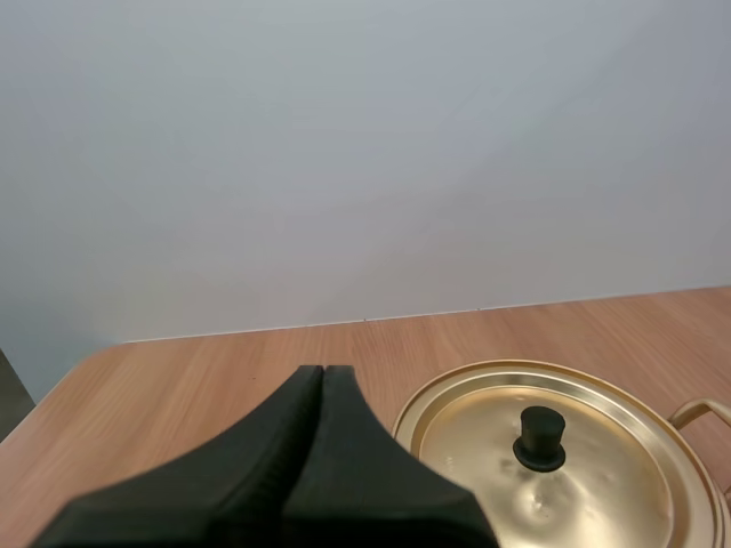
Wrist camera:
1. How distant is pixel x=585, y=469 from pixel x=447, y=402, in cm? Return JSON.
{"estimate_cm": 8.8}
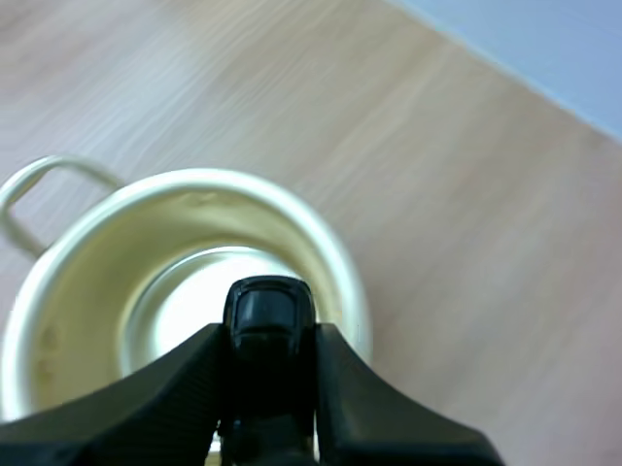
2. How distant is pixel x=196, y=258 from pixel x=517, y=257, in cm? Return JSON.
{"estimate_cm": 20.9}
